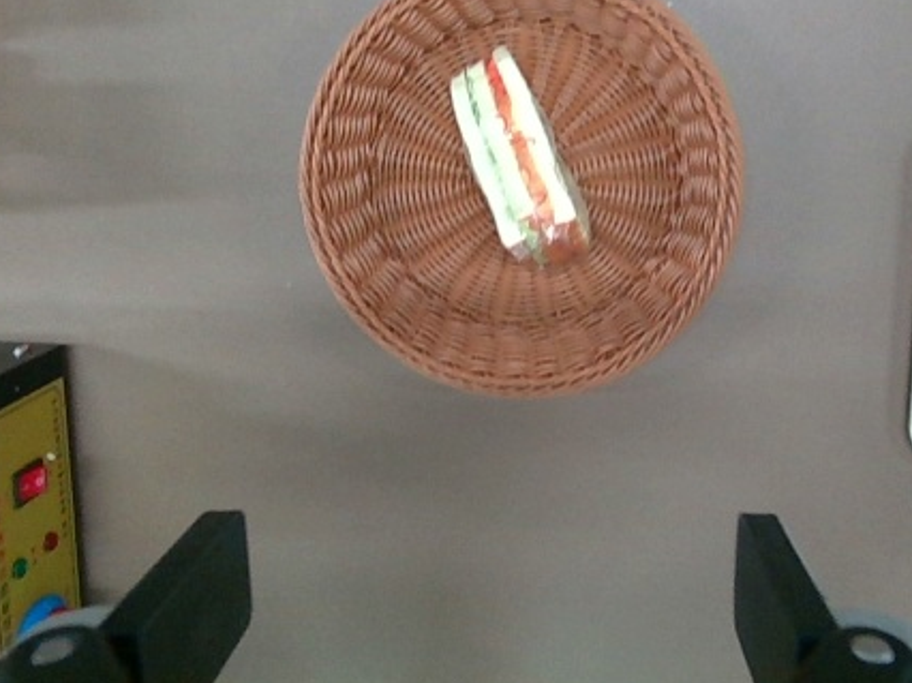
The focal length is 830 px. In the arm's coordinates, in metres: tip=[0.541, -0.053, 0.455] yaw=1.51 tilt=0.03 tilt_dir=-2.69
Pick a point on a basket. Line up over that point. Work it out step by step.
Basket: at (358, 251)
Going straight down, the gripper lands at: (548, 243)
Error right in the image ~ -0.132 m
Error up in the image ~ -0.001 m
Image right, in the arm's axes = (cos(yaw), sin(yaw)) = (cos(1.51), sin(1.51)) = (0.061, 0.998)
Image up, in the arm's axes = (-sin(yaw), cos(yaw)) = (-0.998, 0.061)
Move = error right * image right + error up * image up = -0.132 * (0.061, 0.998) + (-0.001) * (-0.998, 0.061) = (-0.007, -0.132) m
Goal = tip + move = (0.541, -0.053) + (-0.007, -0.132) = (0.534, -0.185) m
Length of the move = sqrt((-0.007)**2 + (-0.132)**2) = 0.132 m
Lined up before the move (within 0.02 m)? 0.132 >= 0.02, so no
